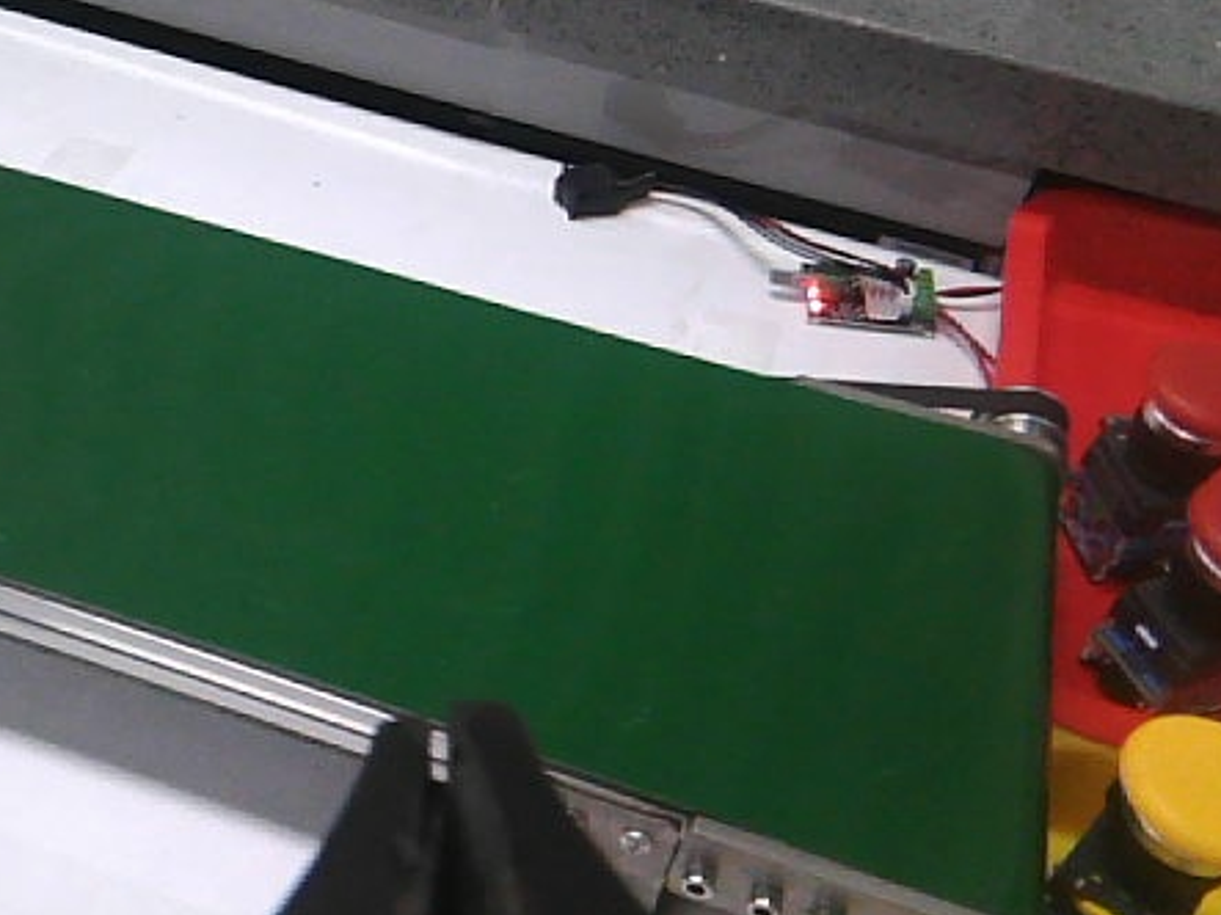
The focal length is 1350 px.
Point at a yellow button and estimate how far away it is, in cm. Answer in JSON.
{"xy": [1208, 795], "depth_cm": 30.2}
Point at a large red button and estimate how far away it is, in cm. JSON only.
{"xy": [1216, 389], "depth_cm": 39.2}
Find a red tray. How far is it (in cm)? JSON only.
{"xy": [1117, 274], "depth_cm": 52.8}
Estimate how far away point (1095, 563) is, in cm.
43.5
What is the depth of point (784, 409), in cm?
38.9
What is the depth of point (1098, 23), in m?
0.50
